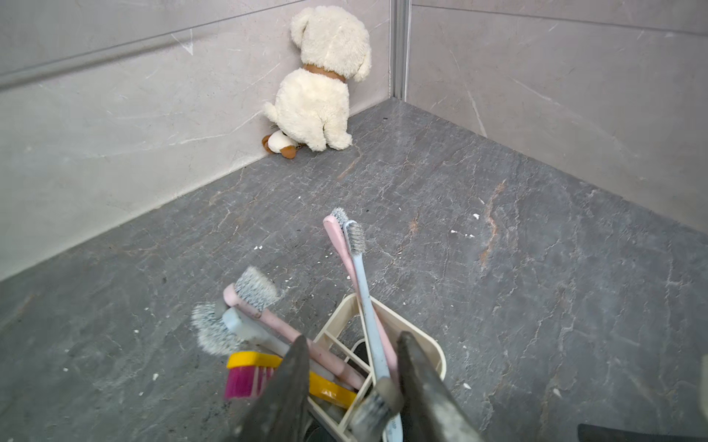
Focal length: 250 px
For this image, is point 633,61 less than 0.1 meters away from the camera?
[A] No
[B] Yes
[A] No
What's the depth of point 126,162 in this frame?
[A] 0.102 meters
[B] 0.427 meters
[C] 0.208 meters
[B] 0.427 meters
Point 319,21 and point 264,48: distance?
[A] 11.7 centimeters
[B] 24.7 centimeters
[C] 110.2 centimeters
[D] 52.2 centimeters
[A] 11.7 centimeters
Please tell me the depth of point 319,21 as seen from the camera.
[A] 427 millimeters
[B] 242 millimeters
[A] 427 millimeters
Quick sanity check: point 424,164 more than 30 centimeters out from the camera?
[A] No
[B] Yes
[B] Yes
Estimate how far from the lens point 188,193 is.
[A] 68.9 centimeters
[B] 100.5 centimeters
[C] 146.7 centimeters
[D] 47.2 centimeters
[D] 47.2 centimeters
